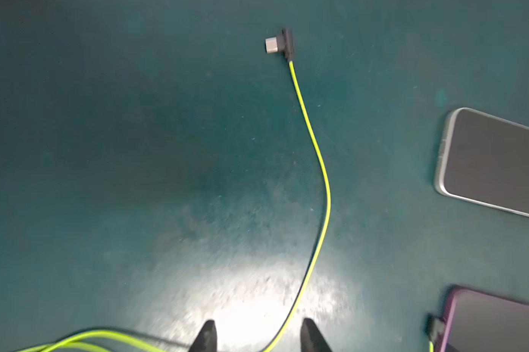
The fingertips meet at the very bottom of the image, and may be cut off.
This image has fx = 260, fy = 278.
Query: Would you say the purple-edged phone at (505, 341) is left or right of the gripper?
Result: right
Query: Up-down offset from the TCP line to the purple-edged phone at (505, 341), per the wrist camera, in cm? Leave out the unit. Positive means down.
Result: 13.5
Query: Suppose you drive the end effector forward by 5 cm. Would you still come up short of the purple-edged phone at (505, 341)? Write 1 for yes and 0 for no.
Result: 1
